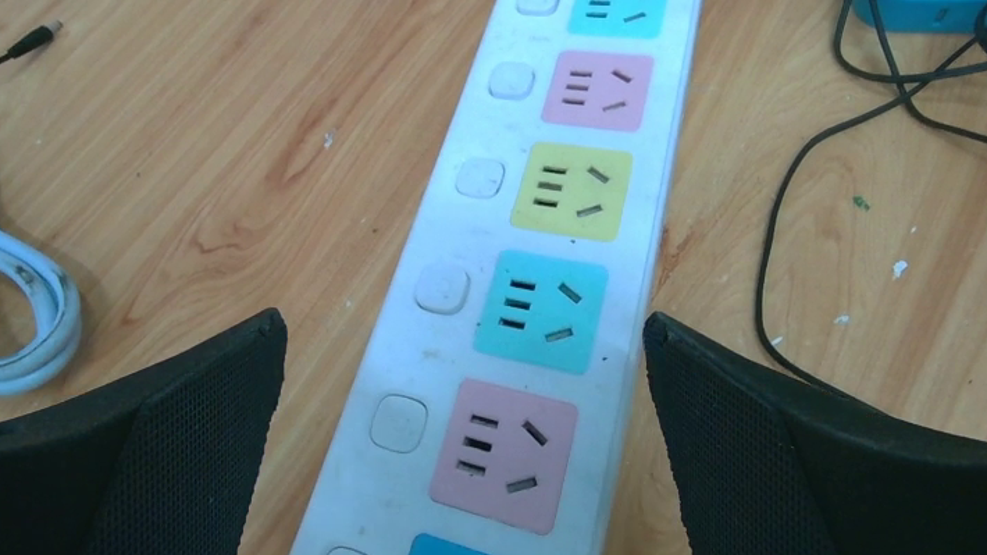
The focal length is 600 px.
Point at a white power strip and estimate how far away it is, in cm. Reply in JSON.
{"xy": [469, 475], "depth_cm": 15.8}
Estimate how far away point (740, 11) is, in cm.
25.1
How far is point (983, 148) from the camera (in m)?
0.203
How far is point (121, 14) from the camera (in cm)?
34.1
